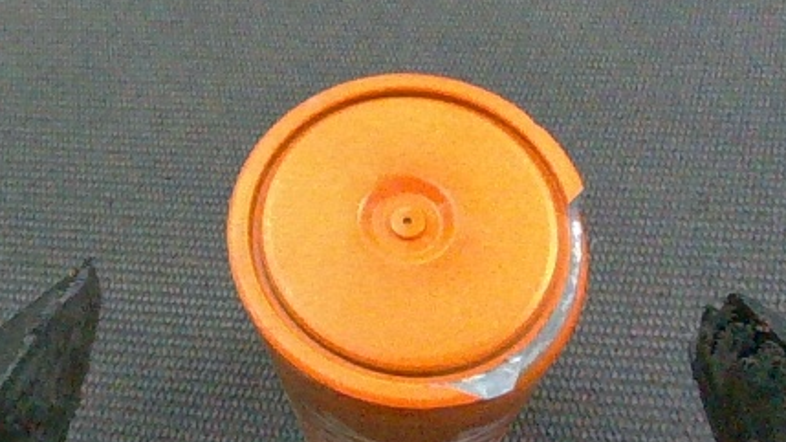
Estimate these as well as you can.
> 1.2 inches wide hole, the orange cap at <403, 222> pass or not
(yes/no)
No.
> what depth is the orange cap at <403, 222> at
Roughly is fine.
4 inches.
